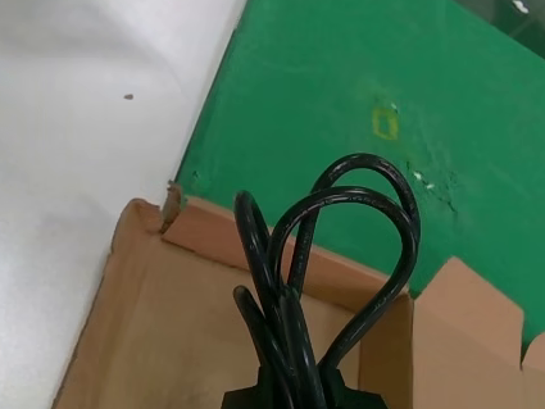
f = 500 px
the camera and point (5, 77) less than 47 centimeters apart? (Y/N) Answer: Y
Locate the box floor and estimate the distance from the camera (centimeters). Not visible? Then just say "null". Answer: (160, 341), 31 centimeters
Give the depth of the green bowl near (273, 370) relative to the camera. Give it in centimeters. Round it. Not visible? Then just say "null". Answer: null
